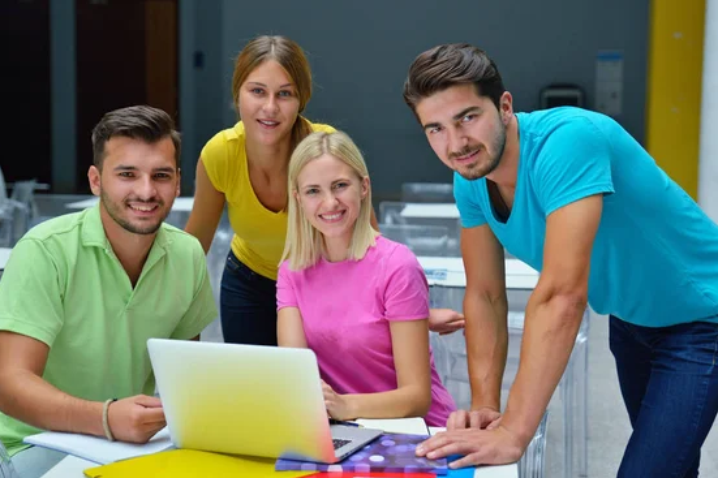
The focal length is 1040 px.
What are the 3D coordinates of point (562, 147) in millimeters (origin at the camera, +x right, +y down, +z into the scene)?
(366, -164, 1862)

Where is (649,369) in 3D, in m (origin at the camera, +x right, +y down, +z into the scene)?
(0.64, 0.29, 2.28)

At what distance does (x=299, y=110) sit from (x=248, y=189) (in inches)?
11.1

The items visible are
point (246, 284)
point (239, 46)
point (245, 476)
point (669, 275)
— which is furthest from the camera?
point (239, 46)

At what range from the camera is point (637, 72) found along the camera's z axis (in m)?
13.1

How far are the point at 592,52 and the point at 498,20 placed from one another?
4.13ft

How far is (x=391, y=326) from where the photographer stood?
2.38m

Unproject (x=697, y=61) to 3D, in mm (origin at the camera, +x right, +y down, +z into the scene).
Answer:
(3601, -1883, 10989)

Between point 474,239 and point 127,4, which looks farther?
point 127,4

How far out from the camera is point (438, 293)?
4138 mm

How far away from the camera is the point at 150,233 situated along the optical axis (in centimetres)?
225

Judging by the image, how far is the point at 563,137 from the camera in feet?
6.14

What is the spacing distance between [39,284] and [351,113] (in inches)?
459

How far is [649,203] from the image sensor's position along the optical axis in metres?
1.99

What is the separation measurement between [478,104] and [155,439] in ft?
2.82

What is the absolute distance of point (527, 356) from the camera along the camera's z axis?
188 centimetres

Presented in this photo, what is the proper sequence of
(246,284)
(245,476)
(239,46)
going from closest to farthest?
1. (245,476)
2. (246,284)
3. (239,46)

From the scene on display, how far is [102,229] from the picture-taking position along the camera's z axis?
2.25 m

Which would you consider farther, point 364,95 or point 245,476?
point 364,95

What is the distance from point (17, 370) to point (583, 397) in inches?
100

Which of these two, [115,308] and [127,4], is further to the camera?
[127,4]

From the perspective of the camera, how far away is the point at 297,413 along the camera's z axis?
1731 millimetres

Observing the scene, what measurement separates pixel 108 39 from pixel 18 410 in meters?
12.9
